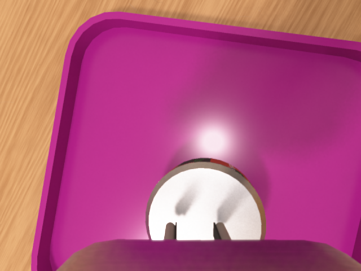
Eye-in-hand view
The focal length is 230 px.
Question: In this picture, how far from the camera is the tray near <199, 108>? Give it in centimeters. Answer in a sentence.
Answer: The tray near <199, 108> sits 19.6 centimeters from the camera.

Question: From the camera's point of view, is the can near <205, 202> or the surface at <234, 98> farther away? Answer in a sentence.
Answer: Between the surface at <234, 98> and the can near <205, 202>, the greater distance from the camera belongs to the surface at <234, 98>.

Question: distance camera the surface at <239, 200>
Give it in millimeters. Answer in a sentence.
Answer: In camera coordinates, the surface at <239, 200> has a depth of 158 millimeters.

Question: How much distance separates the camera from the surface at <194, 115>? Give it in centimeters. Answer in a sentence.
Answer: From where the picture was taken, the surface at <194, 115> is about 19.6 centimeters away.

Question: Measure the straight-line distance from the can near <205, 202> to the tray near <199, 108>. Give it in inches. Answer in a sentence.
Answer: A string stretched from the can near <205, 202> to the tray near <199, 108> would measure 3.0 inches.

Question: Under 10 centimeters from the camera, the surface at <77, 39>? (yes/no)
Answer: No

